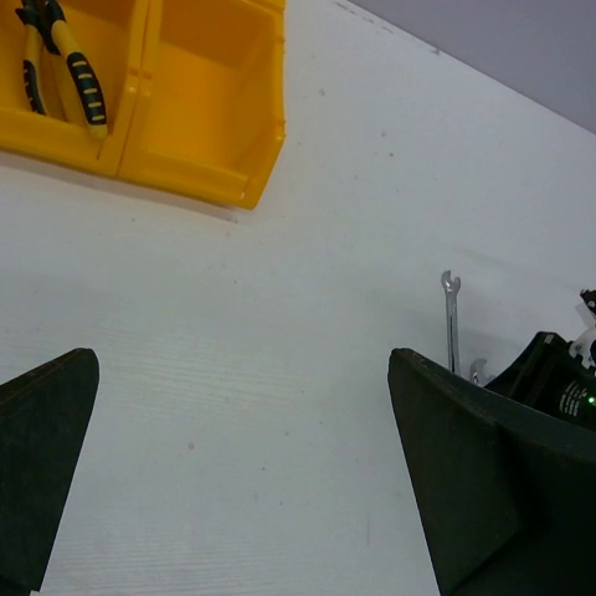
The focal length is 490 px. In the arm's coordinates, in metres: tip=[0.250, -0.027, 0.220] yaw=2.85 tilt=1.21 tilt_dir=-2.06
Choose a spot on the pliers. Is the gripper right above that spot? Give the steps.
Pliers: at (42, 18)
Spot straight below the gripper: (107, 408)
Offset right in the picture ≈ -0.078 m
Offset up in the picture ≈ 0.273 m
Picture right, in the arm's axes = (cos(yaw), sin(yaw)) = (cos(2.85), sin(2.85)) = (-0.958, 0.287)
Picture up, in the arm's axes = (-sin(yaw), cos(yaw)) = (-0.287, -0.958)
Move = offset right × picture right + offset up × picture up = -0.078 × (-0.958, 0.287) + 0.273 × (-0.287, -0.958) = (-0.004, -0.284) m
New position = tip + move = (0.250, -0.027) + (-0.004, -0.284) = (0.246, -0.311) m
Distance to move = √((-0.004)² + (-0.284)²) = 0.284 m
Lined up (within 0.02 m)? 0.284 ≥ 0.02, so no
